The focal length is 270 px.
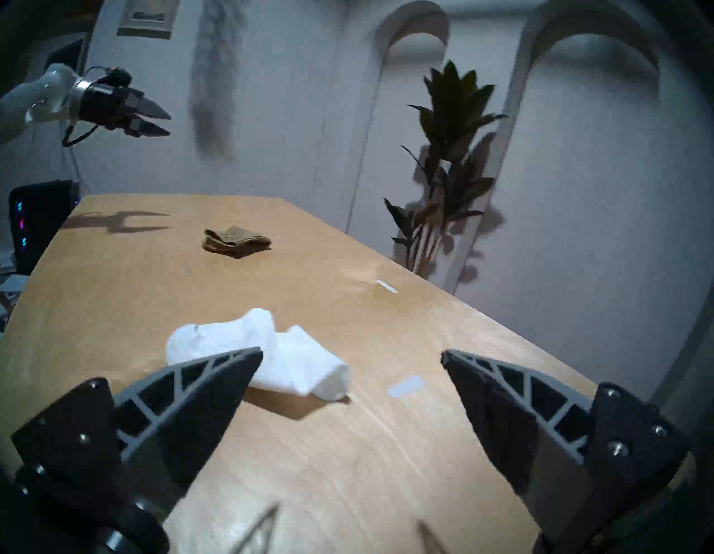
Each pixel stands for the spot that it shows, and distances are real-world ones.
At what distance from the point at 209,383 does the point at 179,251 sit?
41.8cm

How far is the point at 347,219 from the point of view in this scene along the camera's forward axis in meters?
2.74

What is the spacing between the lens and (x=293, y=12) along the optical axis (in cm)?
188.5

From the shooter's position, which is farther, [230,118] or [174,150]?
[230,118]

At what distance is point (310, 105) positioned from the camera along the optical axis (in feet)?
7.77

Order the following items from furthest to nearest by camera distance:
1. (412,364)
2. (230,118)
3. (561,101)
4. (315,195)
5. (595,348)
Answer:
(315,195) → (230,118) → (561,101) → (595,348) → (412,364)

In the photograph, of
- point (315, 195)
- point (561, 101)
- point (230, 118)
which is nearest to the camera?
point (561, 101)

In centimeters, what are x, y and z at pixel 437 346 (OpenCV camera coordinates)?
(10.2, 8.5, 32.4)

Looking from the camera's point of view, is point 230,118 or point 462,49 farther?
point 230,118

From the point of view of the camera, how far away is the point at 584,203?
4.201 ft

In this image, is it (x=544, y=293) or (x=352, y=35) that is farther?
(x=352, y=35)

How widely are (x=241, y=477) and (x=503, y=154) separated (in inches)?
76.07

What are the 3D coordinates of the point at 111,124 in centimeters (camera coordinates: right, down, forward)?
(-45.1, -28.4, 40.7)

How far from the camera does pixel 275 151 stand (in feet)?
7.83

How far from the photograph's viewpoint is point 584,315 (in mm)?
1329

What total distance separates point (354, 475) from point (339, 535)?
41 mm

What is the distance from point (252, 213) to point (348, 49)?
2.38 metres

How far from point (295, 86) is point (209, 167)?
3.382 ft

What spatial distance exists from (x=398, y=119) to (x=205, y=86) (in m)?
1.53

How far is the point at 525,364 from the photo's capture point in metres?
0.32

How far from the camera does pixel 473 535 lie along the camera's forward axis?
13.7cm

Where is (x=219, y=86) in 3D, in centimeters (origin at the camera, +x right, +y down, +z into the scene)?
(-103.6, -146.9, 187.1)

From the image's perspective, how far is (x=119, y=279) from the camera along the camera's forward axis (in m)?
0.31
